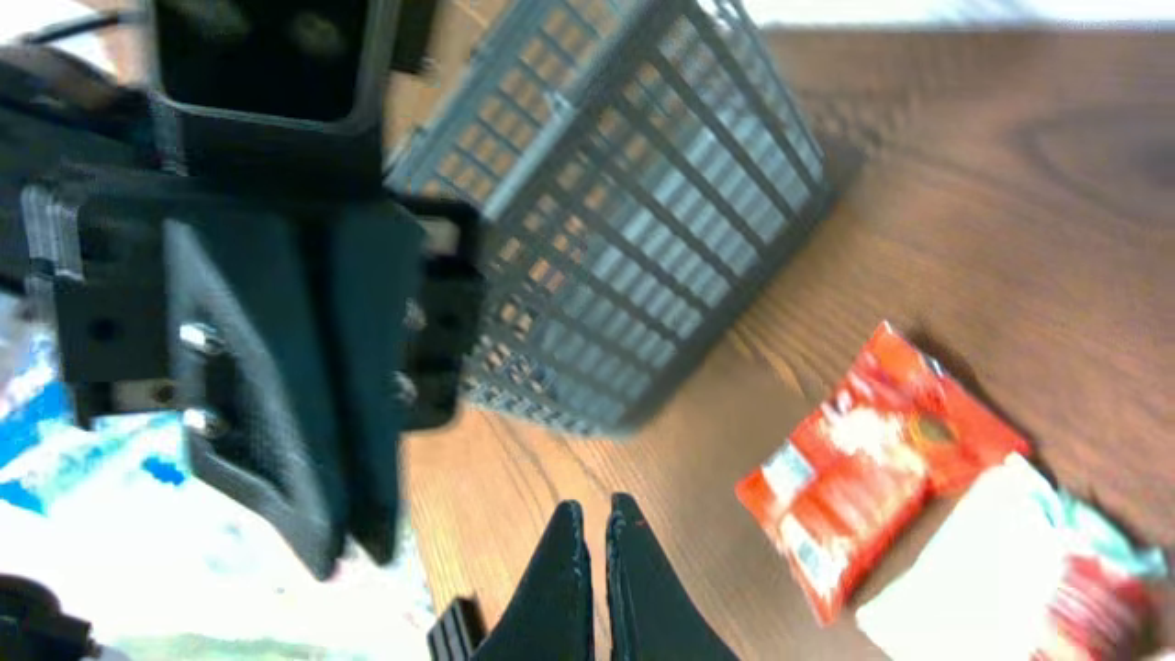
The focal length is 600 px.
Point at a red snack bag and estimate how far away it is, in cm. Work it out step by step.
Location: (895, 443)
Edge pixels: (774, 544), (958, 386)
Apparent span = sqrt((958 - 774)**2 + (544 - 386)**2) = 243 px
Actual span ~ 15.7 cm
Depth = focal length * actual span / apparent span = 600 * 15.7 / 243 = 38.8 cm
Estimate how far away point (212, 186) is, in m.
0.132
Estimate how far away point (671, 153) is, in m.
0.422
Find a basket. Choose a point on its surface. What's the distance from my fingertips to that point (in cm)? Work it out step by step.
Where the fingertips would meet: pixel (580, 546), depth ~ 9.5 cm
Basket: pixel (621, 140), depth ~ 40.0 cm
Ahead = object depth - fingertip depth = 40.0 - 9.5 = 30.5 cm
Right of the fingertips ~ 2.7 cm
Down from the fingertips ~ -16.0 cm
Straight-line distance = sqrt(ahead**2 + right**2 + down**2) = sqrt(30.5**2 + 2.7**2 + (-16.0)**2) = 34.5 cm
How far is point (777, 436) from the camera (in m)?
0.470
